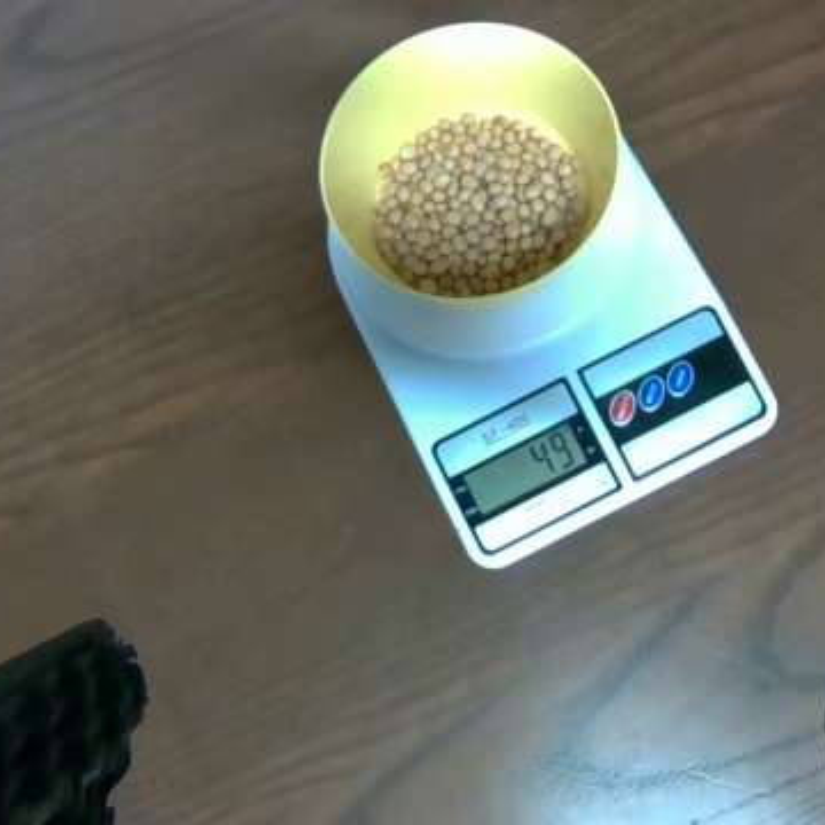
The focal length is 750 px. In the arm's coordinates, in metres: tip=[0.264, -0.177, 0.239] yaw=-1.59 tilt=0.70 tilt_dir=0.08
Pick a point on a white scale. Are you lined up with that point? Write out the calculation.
White scale: pixel (555, 431)
Where the gripper would land, going straight down: (530, 617)
Gap right in the image ~ 0.011 m
Gap up in the image ~ 0.079 m
Image right, in the arm's axes = (cos(yaw), sin(yaw)) = (cos(-1.59), sin(-1.59)) = (-0.019, -1.000)
Image up, in the arm's axes = (-sin(yaw), cos(yaw)) = (1.000, -0.019)
Move = gap right * image right + gap up * image up = 0.011 * (-0.019, -1.000) + 0.079 * (1.000, -0.019) = (0.079, -0.013) m
Goal = tip + move = (0.264, -0.177) + (0.079, -0.013) = (0.343, -0.190) m
Length of the move = sqrt(0.079**2 + (-0.013)**2) = 0.080 m
Lined up (within 0.02 m)? 0.080 >= 0.02, so no
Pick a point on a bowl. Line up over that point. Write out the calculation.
Bowl: pixel (489, 69)
Where the gripper would land, going straight down: (530, 617)
Gap right in the image ~ -0.015 m
Gap up in the image ~ 0.226 m
Image right, in the arm's axes = (cos(yaw), sin(yaw)) = (cos(-1.59), sin(-1.59)) = (-0.019, -1.000)
Image up, in the arm's axes = (-sin(yaw), cos(yaw)) = (1.000, -0.019)
Move = gap right * image right + gap up * image up = -0.015 * (-0.019, -1.000) + 0.226 * (1.000, -0.019) = (0.226, 0.011) m
Goal = tip + move = (0.264, -0.177) + (0.226, 0.011) = (0.490, -0.166) m
Length of the move = sqrt(0.226**2 + 0.011**2) = 0.226 m
Lined up before moving (within 0.02 m)? 0.226 >= 0.02, so no
